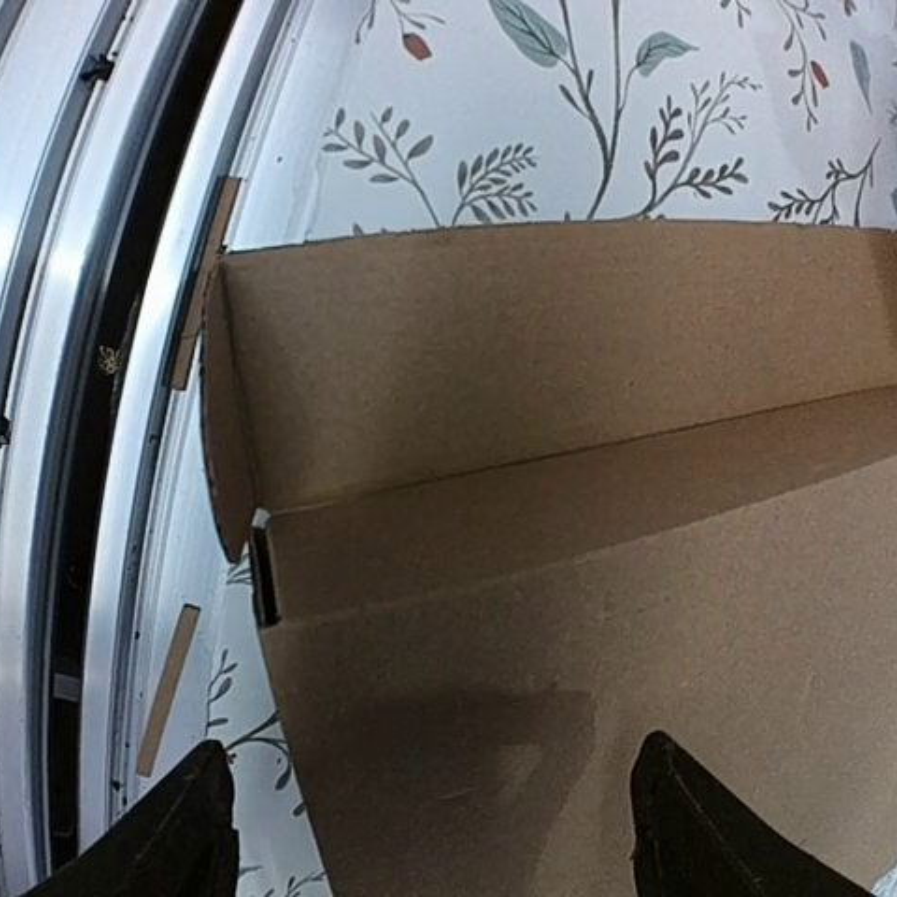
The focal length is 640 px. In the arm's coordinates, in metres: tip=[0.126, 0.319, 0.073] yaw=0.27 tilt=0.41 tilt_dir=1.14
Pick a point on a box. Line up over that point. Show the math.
Box: at (602, 484)
Where the gripper would land: (431, 772)
Offset right in the image ~ 0.047 m
Offset up in the image ~ 0.039 m
Image right, in the arm's axes = (cos(yaw), sin(yaw)) = (cos(0.27), sin(0.27)) = (0.964, 0.267)
Image up, in the arm's axes = (-sin(yaw), cos(yaw)) = (-0.267, 0.964)
Move = offset right * image right + offset up * image up = 0.047 * (0.964, 0.267) + 0.039 * (-0.267, 0.964) = (0.035, 0.050) m
Goal = tip + move = (0.126, 0.319) + (0.035, 0.050) = (0.161, 0.369) m
Length of the move = sqrt(0.035**2 + 0.050**2) = 0.061 m
Lined up before moving (within 0.02 m)? 0.061 >= 0.02, so no
